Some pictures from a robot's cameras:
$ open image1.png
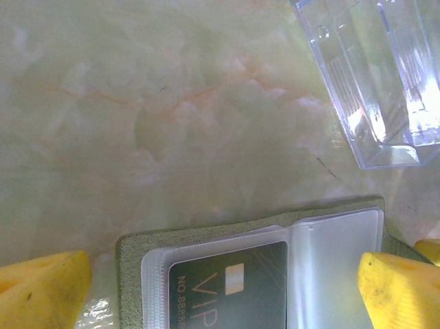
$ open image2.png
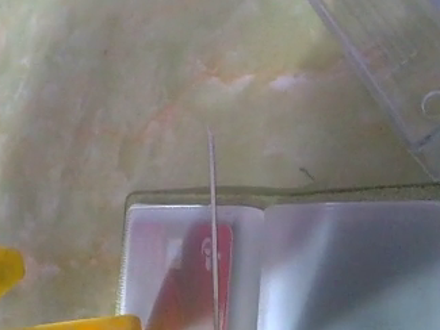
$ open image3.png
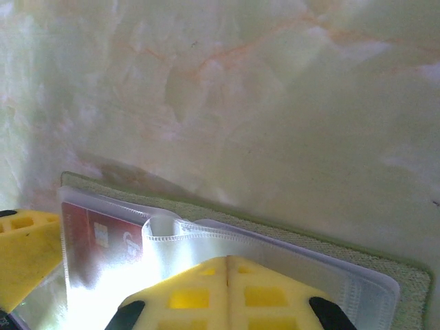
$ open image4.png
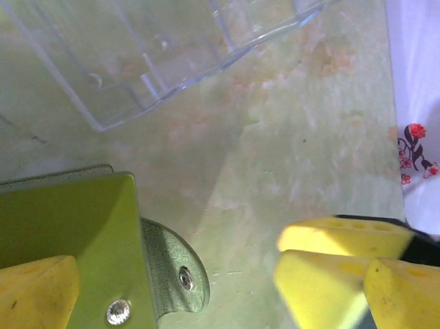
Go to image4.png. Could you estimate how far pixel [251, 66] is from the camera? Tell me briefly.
From the lens, pixel [251, 66] is about 21 centimetres away.
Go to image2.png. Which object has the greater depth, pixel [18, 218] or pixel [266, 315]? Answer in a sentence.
Comparing pixel [18, 218] with pixel [266, 315], the object at greater depth is pixel [18, 218].
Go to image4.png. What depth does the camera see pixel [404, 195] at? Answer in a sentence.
From where the picture was taken, pixel [404, 195] is about 56 centimetres away.
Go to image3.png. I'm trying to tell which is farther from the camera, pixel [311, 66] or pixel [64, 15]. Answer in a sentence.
In terms of distance to the camera, between pixel [311, 66] and pixel [64, 15] the larger belongs to pixel [64, 15].
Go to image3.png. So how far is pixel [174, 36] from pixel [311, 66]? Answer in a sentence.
Taking depth into account, pixel [174, 36] and pixel [311, 66] are 5 centimetres apart.
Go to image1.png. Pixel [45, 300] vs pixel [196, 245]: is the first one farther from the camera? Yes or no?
no
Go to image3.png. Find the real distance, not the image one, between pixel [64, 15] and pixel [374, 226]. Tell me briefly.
Between pixel [64, 15] and pixel [374, 226], the distance is 17 centimetres.
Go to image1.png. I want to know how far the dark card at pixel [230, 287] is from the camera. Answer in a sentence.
The dark card at pixel [230, 287] sits 11 centimetres from the camera.
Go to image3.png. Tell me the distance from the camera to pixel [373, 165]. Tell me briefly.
The camera's distance to pixel [373, 165] comes out to 7 centimetres.
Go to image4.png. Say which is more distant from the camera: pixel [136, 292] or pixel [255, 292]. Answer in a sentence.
Given pixel [136, 292] and pixel [255, 292], the farther one from the lens is pixel [255, 292].
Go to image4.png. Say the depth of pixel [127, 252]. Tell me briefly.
The z-distance from the camera to pixel [127, 252] is 11 centimetres.
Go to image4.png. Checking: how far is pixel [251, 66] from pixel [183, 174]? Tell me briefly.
Between pixel [251, 66] and pixel [183, 174], the distance is 10 centimetres.
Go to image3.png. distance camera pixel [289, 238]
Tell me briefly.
Pixel [289, 238] is at a depth of 9 centimetres.
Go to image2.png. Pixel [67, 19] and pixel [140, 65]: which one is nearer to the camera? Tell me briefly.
Depth-wise, of pixel [67, 19] and pixel [140, 65], the nearer is pixel [140, 65].
